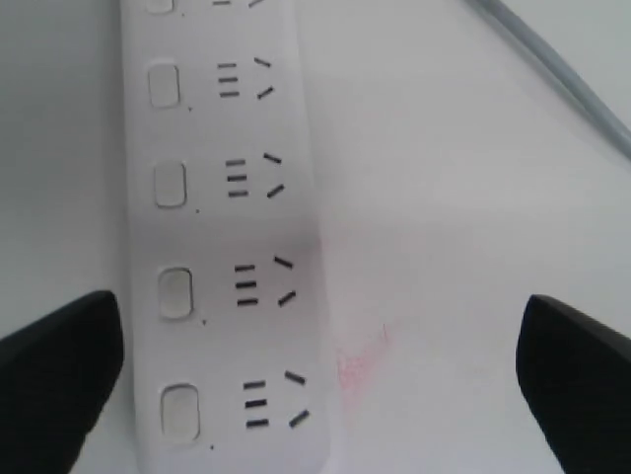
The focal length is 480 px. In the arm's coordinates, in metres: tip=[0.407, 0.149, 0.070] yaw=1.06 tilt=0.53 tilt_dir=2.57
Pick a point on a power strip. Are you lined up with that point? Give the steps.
Power strip: at (231, 315)
Going straight down, the gripper lands at: (309, 336)
Error right in the picture ~ -0.028 m
Error up in the picture ~ 0.007 m
Picture right, in the arm's axes = (cos(yaw), sin(yaw)) = (cos(1.06), sin(1.06)) = (0.489, 0.872)
Picture up, in the arm's axes = (-sin(yaw), cos(yaw)) = (-0.872, 0.489)
Move = error right * picture right + error up * picture up = -0.028 * (0.489, 0.872) + 0.007 * (-0.872, 0.489) = (-0.020, -0.021) m
New position = tip + move = (0.407, 0.149) + (-0.020, -0.021) = (0.387, 0.128) m
Length of the move = sqrt((-0.020)**2 + (-0.021)**2) = 0.029 m
Lined up (within 0.02 m)? 0.029 >= 0.02, so no
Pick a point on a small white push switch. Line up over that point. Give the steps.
Small white push switch: at (180, 400)
Going straight down, the gripper lands at: (309, 336)
Error right in the picture ~ -0.045 m
Error up in the picture ~ -0.022 m
Picture right, in the arm's axes = (cos(yaw), sin(yaw)) = (cos(1.06), sin(1.06)) = (0.489, 0.872)
Picture up, in the arm's axes = (-sin(yaw), cos(yaw)) = (-0.872, 0.489)
Move = error right * picture right + error up * picture up = -0.045 * (0.489, 0.872) + (-0.022) * (-0.872, 0.489) = (-0.003, -0.050) m
New position = tip + move = (0.407, 0.149) + (-0.003, -0.050) = (0.404, 0.099) m
Length of the move = sqrt((-0.003)**2 + (-0.050)**2) = 0.050 m
Already lined up (within 0.02 m)? 0.050 >= 0.02, so no
